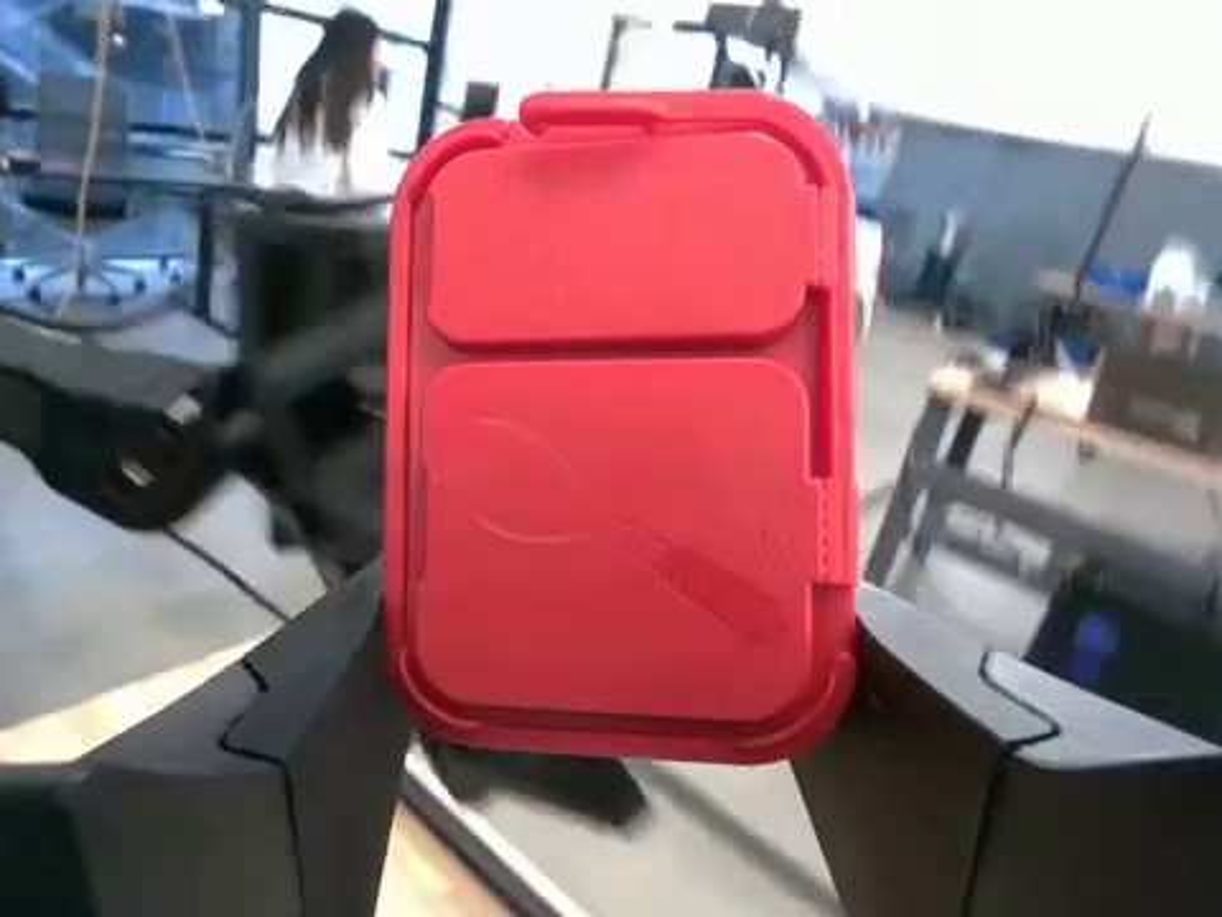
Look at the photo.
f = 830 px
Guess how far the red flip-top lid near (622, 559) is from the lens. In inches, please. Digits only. 3.2
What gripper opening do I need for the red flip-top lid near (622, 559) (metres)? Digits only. 0.047
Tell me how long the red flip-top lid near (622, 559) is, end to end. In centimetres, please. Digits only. 6.6
